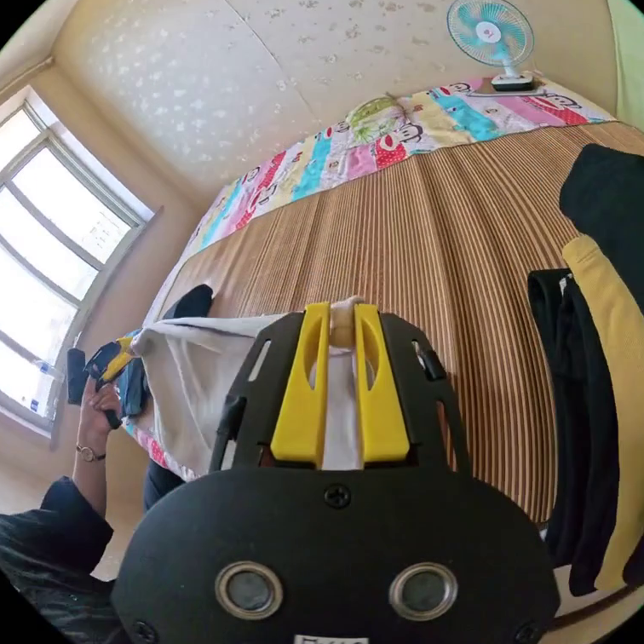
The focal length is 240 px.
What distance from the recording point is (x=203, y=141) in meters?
1.527

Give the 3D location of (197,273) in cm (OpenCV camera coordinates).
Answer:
(-67.5, -25.6, 117.3)

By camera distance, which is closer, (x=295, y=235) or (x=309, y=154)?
(x=295, y=235)

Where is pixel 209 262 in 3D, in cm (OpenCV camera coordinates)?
(-57.9, -29.7, 113.0)

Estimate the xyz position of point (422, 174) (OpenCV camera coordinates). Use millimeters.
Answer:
(313, -461, 618)

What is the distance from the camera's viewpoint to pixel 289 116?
1322 mm

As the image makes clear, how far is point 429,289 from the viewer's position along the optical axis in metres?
0.437

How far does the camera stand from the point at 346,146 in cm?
106.4

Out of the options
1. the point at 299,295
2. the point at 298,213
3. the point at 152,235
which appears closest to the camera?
the point at 299,295

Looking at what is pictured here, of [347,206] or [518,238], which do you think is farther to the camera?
[347,206]

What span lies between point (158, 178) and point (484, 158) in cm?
267.1

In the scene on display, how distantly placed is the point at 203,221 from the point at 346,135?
1277 millimetres

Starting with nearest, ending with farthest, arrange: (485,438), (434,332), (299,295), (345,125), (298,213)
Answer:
(485,438), (434,332), (299,295), (298,213), (345,125)

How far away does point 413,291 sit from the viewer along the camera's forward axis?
455 millimetres

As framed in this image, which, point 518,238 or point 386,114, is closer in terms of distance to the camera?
point 518,238

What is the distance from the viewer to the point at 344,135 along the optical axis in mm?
1166

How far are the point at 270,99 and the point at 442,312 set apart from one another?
183.7 centimetres

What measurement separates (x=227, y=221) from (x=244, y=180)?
628mm

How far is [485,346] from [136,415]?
4.301 feet

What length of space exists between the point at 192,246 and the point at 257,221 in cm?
75.5

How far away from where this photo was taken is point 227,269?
96.5cm

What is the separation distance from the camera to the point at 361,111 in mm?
1055

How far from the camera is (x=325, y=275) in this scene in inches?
24.41
